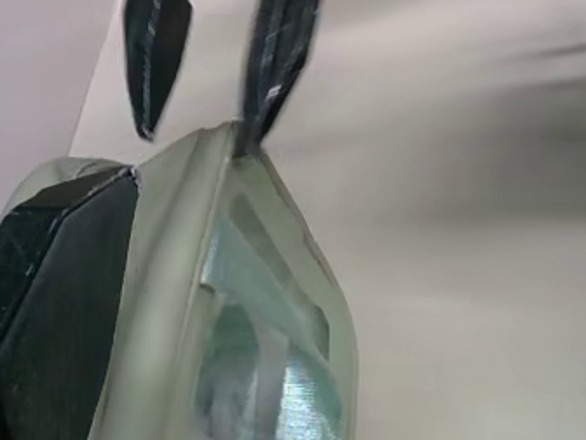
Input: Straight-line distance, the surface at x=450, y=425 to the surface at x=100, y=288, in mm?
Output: 226
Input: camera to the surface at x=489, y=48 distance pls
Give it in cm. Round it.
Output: 39
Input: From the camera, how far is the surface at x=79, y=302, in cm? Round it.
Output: 8
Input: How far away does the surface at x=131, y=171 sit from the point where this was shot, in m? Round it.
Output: 0.10
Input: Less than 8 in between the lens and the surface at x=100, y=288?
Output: yes
